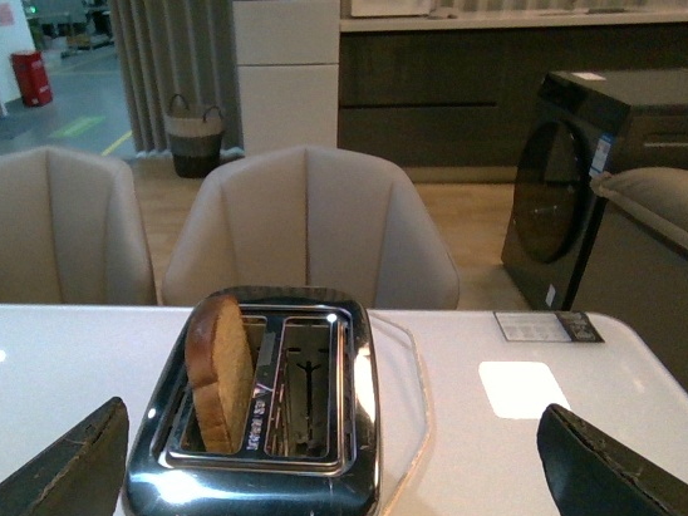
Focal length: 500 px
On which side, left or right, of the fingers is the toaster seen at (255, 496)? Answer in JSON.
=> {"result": "left"}
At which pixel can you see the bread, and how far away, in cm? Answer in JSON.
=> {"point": [220, 369], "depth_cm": 32.4}
